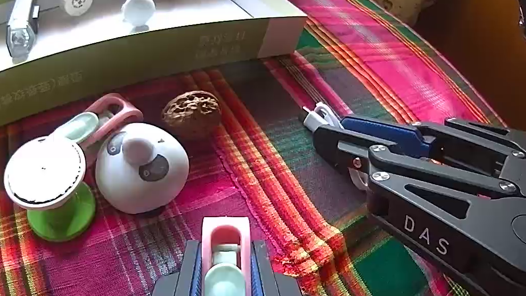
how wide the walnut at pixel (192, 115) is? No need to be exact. 28 mm
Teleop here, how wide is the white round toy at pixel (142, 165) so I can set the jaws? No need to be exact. 39 mm
